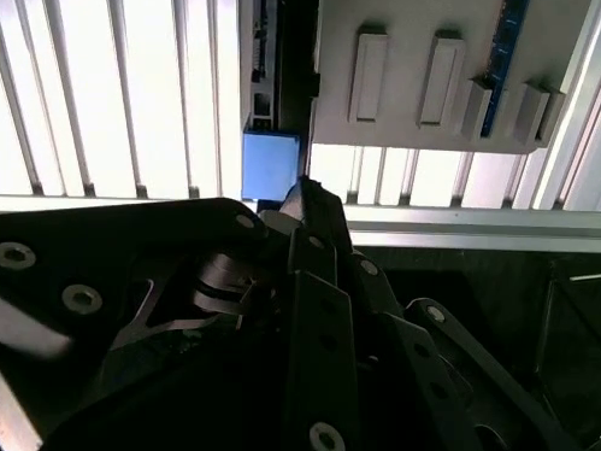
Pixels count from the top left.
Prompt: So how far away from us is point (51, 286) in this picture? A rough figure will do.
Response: 8 cm

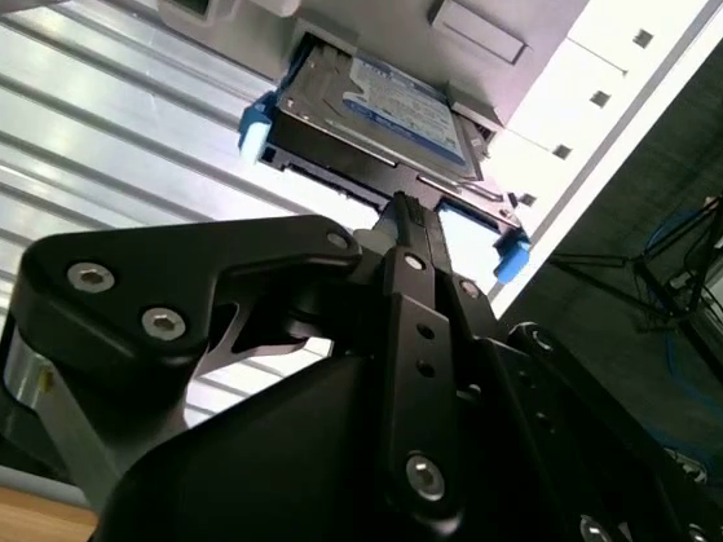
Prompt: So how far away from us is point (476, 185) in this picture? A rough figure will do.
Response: 20 cm

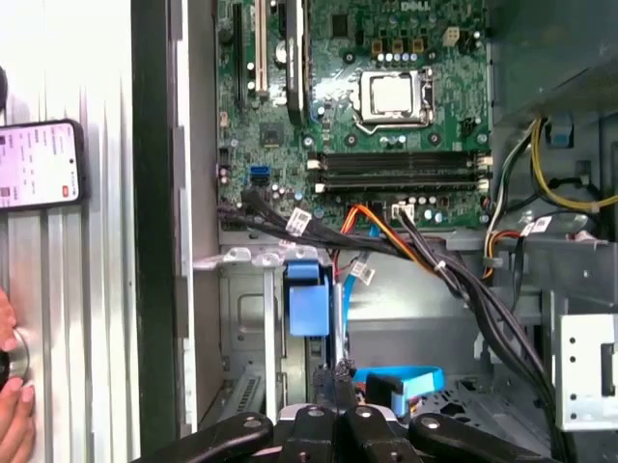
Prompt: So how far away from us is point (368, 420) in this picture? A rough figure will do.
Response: 11 cm

